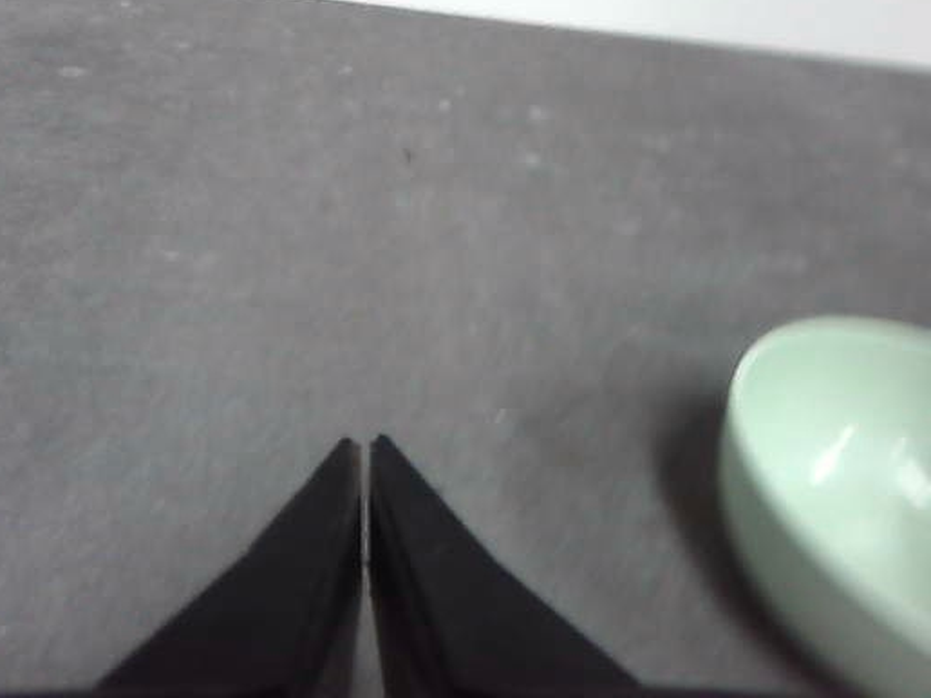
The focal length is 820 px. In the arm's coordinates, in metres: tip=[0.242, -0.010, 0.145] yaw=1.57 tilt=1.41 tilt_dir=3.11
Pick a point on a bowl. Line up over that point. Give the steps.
Bowl: at (839, 490)
Going straight down, the gripper lands: below the picture
Offset right in the picture ≈ 0.182 m
Offset up in the picture ≈ 0.119 m
Picture right, in the arm's axes = (cos(yaw), sin(yaw)) = (cos(1.57), sin(1.57)) = (0.001, 1.000)
Picture up, in the arm's axes = (-sin(yaw), cos(yaw)) = (-1.000, 0.001)
Move = offset right × picture right + offset up × picture up = 0.182 × (0.001, 1.000) + 0.119 × (-1.000, 0.001) = (-0.119, 0.182) m
Target = tip + move = (0.242, -0.010) + (-0.119, 0.182) = (0.123, 0.172) m
Distance to move = √((-0.119)² + 0.182²) = 0.217 m
Lined up to begin with (within 0.02 m)? 0.217 ≥ 0.02, so no
